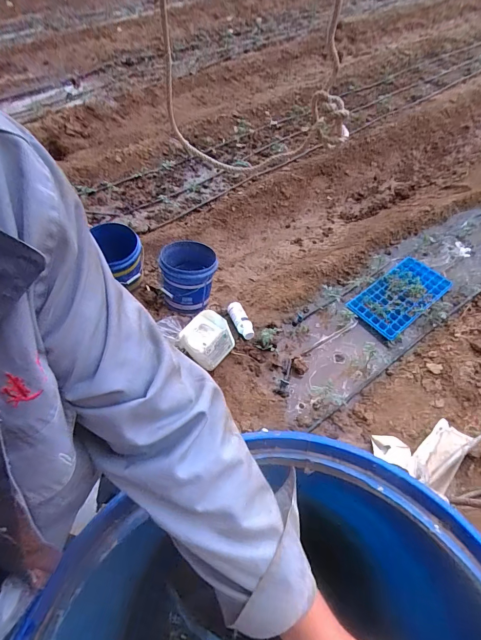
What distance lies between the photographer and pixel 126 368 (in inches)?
9.90

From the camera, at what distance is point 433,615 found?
28.66 inches

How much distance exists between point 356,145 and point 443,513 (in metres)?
2.291

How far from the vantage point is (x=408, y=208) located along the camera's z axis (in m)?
2.084

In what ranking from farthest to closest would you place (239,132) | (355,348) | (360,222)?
(239,132), (360,222), (355,348)

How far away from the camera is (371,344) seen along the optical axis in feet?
5.250

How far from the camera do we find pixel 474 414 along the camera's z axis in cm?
143.8

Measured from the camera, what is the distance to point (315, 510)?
2.961 ft

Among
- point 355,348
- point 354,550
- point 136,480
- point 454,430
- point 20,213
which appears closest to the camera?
point 20,213

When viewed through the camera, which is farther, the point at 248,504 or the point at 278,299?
the point at 278,299

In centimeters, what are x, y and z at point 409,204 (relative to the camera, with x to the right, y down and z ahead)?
(101.9, -69.9, 209.7)

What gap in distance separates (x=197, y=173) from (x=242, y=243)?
609 mm

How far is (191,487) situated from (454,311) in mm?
1770

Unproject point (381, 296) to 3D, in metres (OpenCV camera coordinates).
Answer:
(0.698, -0.118, 1.729)

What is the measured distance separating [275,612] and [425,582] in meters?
0.671

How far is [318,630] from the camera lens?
295mm

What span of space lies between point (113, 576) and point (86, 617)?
7.1 centimetres

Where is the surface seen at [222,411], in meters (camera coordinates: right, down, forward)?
(-0.017, 0.088, 0.333)

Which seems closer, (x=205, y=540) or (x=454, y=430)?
(x=205, y=540)

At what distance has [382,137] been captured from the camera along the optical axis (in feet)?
7.635

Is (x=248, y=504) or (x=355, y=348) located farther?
(x=355, y=348)

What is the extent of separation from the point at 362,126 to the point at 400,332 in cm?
158.0

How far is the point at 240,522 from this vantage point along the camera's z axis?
0.987 ft
